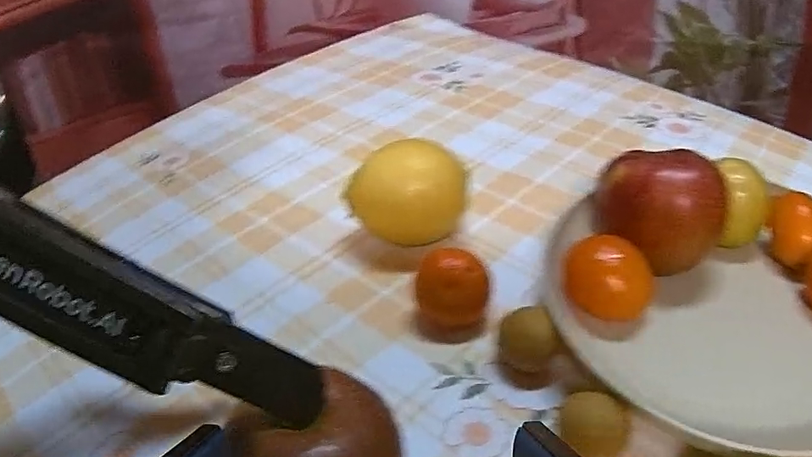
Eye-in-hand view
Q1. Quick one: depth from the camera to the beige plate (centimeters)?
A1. 24.8

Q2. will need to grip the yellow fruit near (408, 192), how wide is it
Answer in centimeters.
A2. 5.8

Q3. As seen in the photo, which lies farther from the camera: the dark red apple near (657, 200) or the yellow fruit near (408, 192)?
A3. yellow fruit

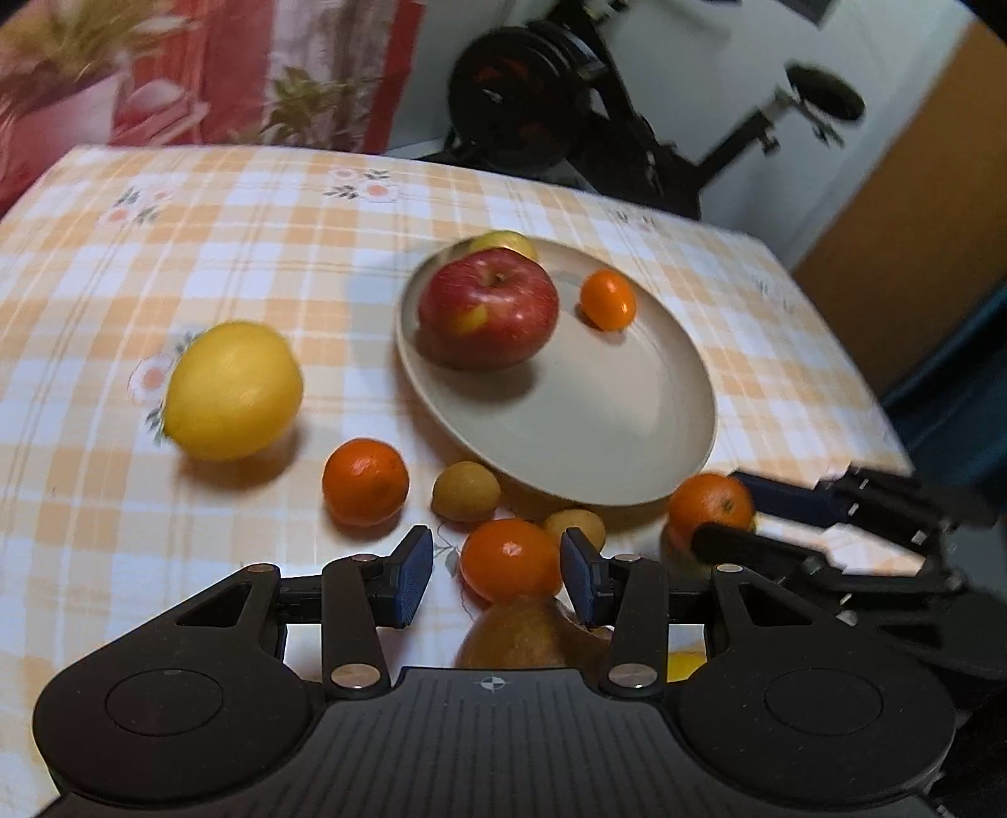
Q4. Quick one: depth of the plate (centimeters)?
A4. 26.4

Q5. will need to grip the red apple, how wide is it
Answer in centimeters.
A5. 6.8

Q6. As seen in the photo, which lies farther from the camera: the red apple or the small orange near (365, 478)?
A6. red apple

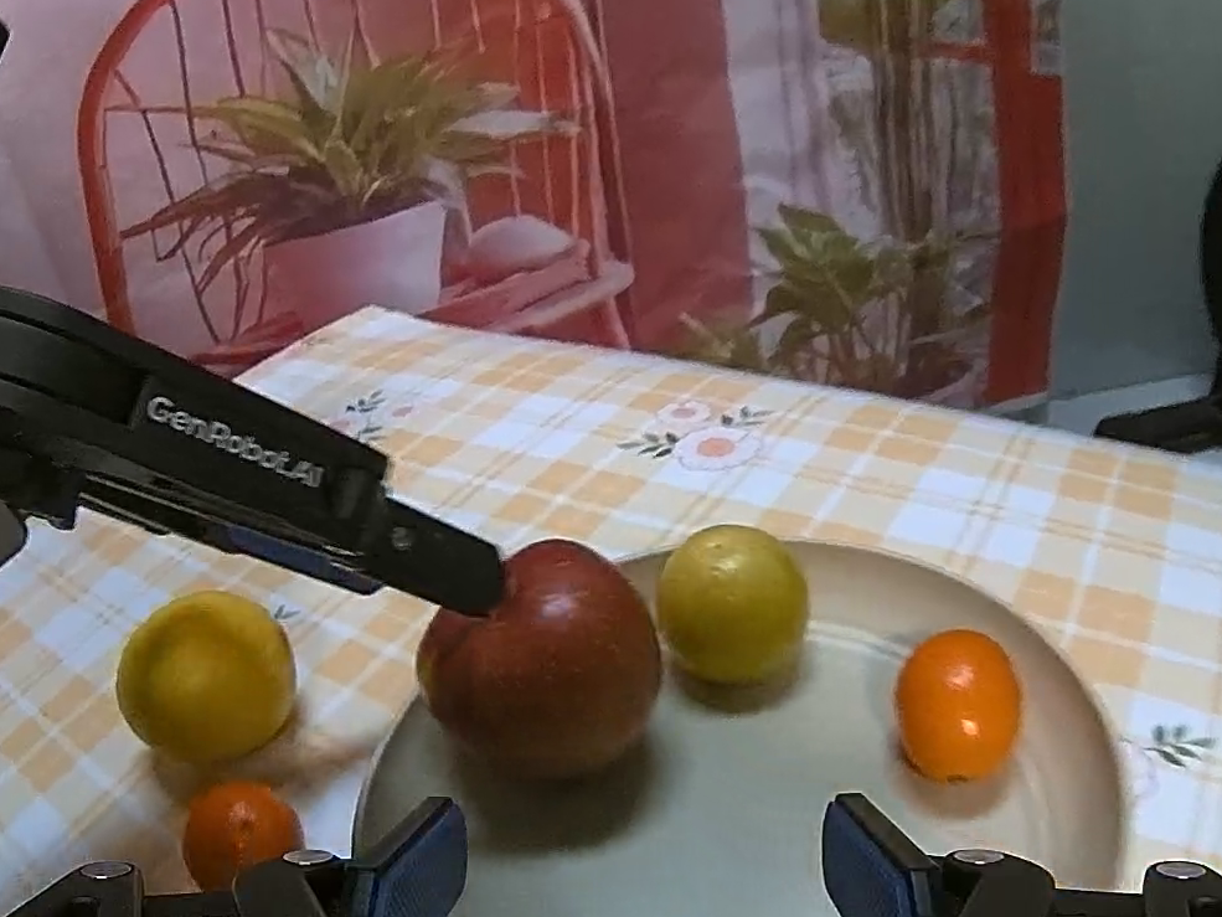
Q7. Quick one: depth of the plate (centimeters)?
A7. 22.3

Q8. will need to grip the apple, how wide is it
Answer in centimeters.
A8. 5.9

